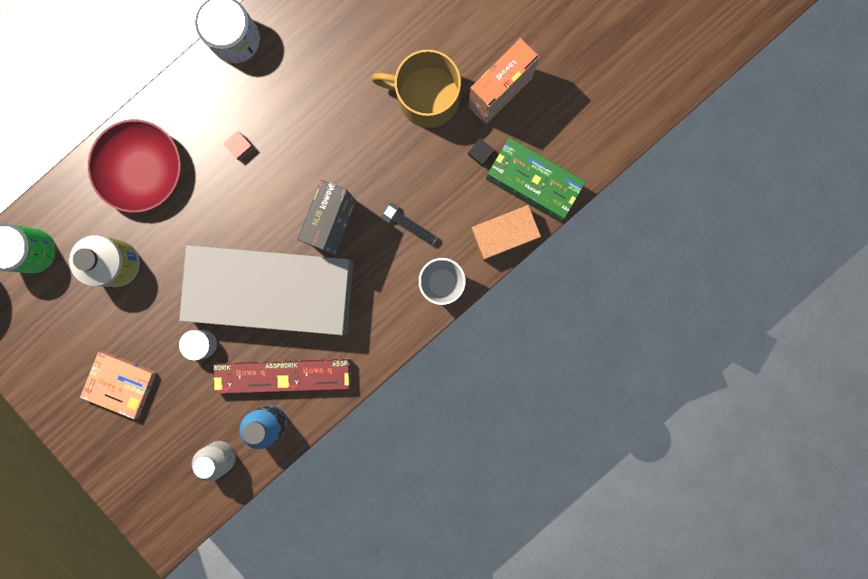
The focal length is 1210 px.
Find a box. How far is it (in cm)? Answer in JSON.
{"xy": [266, 289], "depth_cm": 170.5}
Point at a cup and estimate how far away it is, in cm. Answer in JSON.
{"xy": [441, 280], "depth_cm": 177.9}
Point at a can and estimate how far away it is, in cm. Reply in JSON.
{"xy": [227, 30], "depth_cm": 168.1}
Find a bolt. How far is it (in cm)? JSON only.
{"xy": [406, 223], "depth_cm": 176.7}
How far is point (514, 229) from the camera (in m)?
1.728
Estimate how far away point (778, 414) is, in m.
2.604
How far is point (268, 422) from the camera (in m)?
1.671
